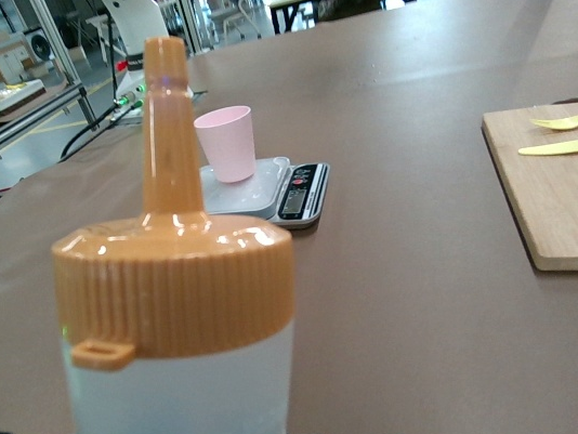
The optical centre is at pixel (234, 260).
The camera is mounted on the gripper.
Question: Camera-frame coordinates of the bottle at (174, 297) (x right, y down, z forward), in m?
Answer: (-0.011, 0.007, 0.078)

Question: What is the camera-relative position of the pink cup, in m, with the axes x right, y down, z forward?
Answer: (-0.013, -0.160, 0.510)

